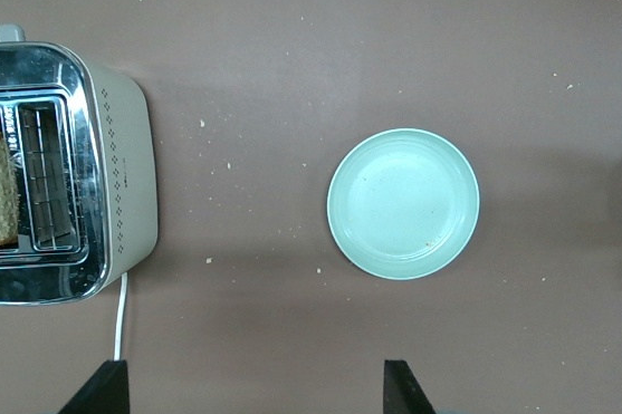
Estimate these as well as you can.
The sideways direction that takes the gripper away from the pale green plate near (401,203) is left.
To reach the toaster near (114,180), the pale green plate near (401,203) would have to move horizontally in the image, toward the left.
